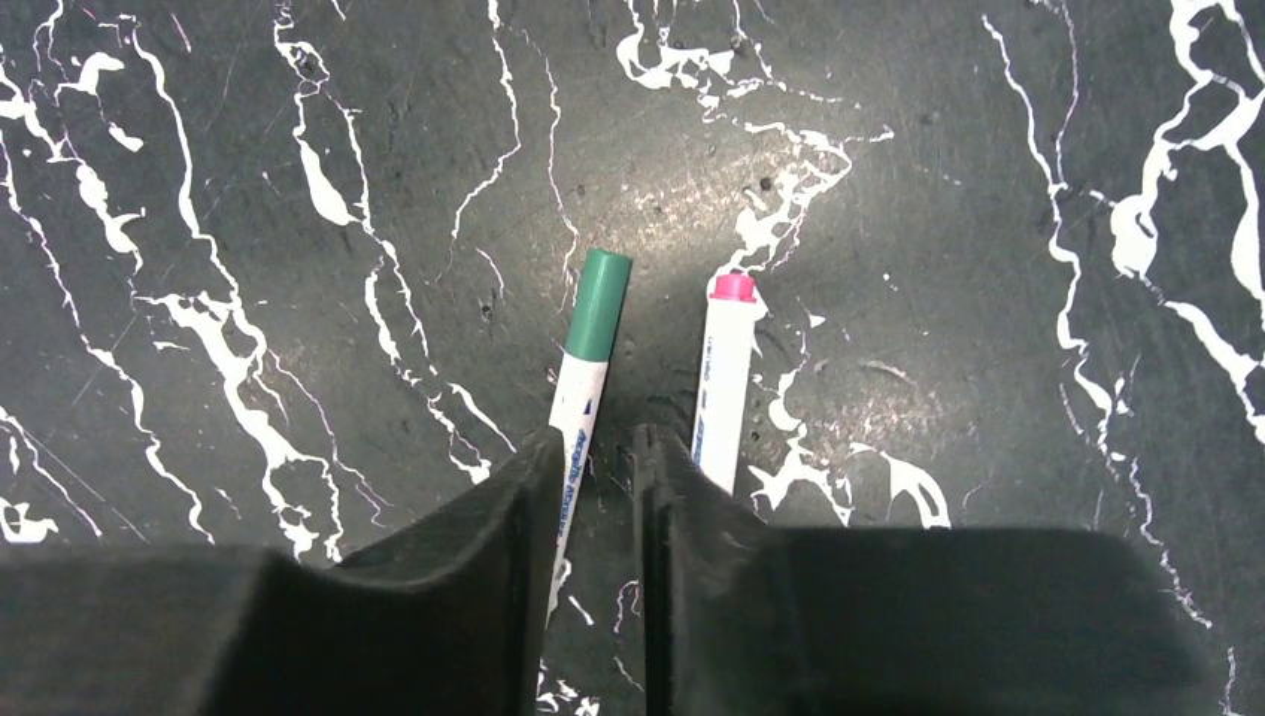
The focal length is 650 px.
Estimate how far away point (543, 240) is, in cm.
18.5
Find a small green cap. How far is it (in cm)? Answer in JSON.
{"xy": [607, 267], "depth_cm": 17.5}
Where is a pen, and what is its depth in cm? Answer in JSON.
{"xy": [731, 302], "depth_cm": 17.2}
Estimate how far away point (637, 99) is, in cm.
17.7
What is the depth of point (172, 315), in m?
0.199
